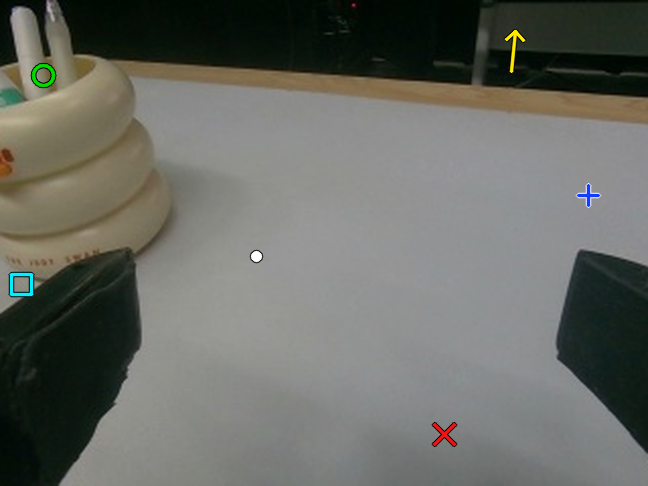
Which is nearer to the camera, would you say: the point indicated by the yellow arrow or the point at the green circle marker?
point at the green circle marker
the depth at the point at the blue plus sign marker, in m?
0.263
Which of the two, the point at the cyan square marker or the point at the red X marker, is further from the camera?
point at the cyan square marker
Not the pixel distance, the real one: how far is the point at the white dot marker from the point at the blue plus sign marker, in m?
0.196
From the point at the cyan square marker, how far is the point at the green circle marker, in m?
0.117
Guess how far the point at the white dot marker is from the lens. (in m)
0.246
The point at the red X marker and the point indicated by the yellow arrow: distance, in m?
1.657
